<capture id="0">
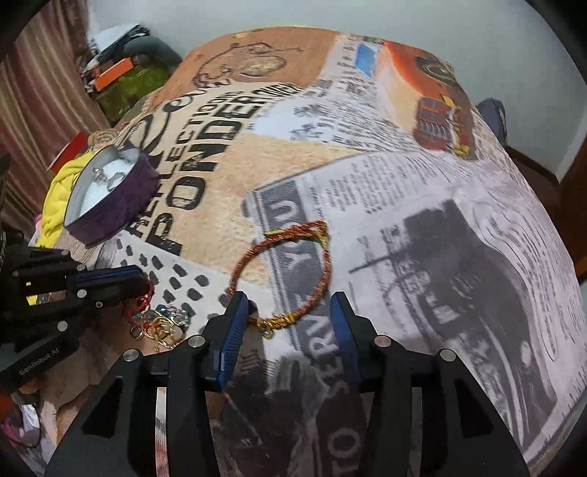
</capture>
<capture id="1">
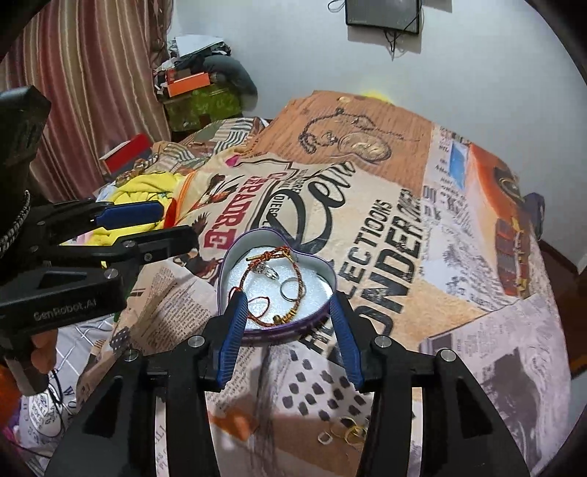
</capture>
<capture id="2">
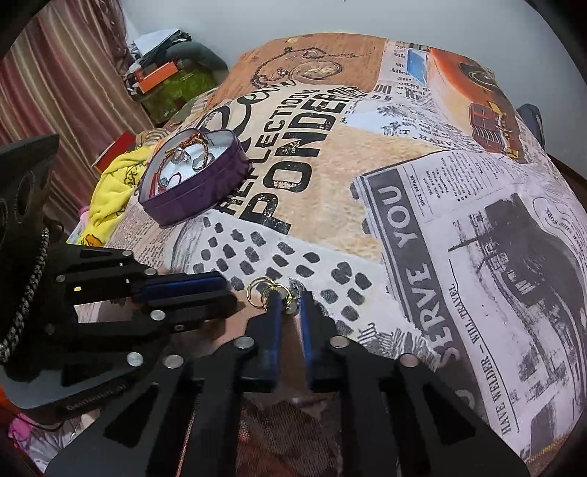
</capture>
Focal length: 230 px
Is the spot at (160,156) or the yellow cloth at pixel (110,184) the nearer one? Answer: spot at (160,156)
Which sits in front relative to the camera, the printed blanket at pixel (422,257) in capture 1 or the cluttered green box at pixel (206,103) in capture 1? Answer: printed blanket
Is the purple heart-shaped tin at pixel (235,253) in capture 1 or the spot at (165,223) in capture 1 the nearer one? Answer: purple heart-shaped tin at pixel (235,253) in capture 1
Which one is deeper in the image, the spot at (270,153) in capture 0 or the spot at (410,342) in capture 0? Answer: spot at (270,153) in capture 0
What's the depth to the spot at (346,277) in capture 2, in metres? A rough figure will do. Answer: 0.13
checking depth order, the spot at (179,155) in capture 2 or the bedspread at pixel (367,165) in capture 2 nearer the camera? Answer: bedspread at pixel (367,165) in capture 2
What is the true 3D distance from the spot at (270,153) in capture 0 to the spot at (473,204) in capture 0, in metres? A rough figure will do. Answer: 0.16
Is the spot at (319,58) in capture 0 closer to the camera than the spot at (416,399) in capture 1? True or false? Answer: false
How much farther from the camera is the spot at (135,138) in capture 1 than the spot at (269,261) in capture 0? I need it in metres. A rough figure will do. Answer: 0.77
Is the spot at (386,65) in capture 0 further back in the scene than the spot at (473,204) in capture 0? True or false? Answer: true
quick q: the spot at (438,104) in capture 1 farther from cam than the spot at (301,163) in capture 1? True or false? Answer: true
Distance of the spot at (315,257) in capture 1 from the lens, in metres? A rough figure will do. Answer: 0.19
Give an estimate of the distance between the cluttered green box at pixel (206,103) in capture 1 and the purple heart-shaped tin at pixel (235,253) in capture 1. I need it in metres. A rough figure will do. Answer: 1.49
